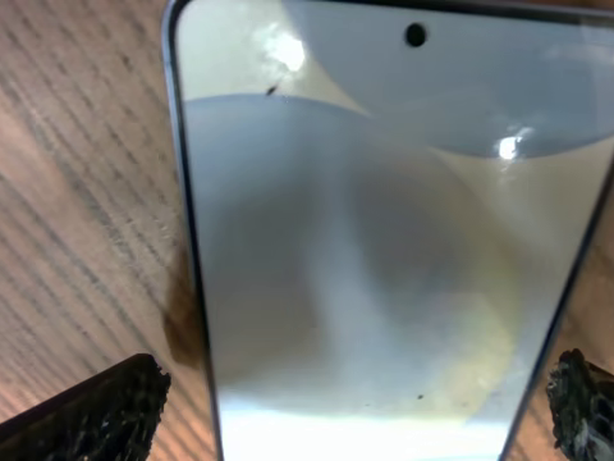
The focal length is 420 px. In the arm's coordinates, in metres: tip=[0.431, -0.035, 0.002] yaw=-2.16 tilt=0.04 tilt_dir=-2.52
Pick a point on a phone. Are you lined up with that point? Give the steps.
Phone: at (404, 128)
Going straight down, the gripper lands at: (359, 364)
Error right in the picture ~ 0.007 m
Error up in the picture ~ 0.055 m
Picture right, in the arm's axes = (cos(yaw), sin(yaw)) = (cos(-2.16), sin(-2.16)) = (-0.556, -0.831)
Picture up, in the arm's axes = (-sin(yaw), cos(yaw)) = (0.831, -0.556)
Move = error right * picture right + error up * picture up = 0.007 * (-0.556, -0.831) + 0.055 * (0.831, -0.556) = (0.042, -0.036) m
Target = tip + move = (0.431, -0.035) + (0.042, -0.036) = (0.473, -0.071) m
Length of the move = sqrt(0.042**2 + (-0.036)**2) = 0.055 m
Lined up (within 0.02 m)? 0.055 >= 0.02, so no
